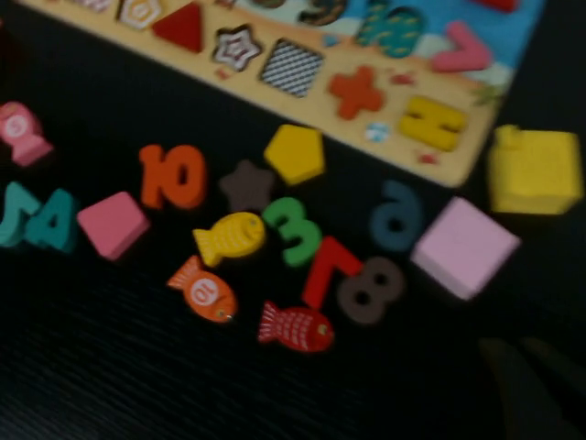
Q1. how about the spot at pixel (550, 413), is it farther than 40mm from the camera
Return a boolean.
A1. True

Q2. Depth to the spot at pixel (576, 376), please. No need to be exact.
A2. 9cm.

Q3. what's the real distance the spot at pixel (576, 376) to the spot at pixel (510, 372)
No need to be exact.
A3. 1cm.

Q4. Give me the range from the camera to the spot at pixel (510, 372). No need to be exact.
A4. 10cm.

